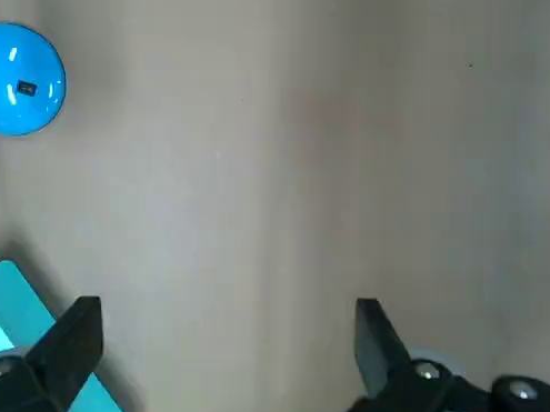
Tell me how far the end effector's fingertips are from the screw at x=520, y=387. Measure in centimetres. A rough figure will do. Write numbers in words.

Nine centimetres

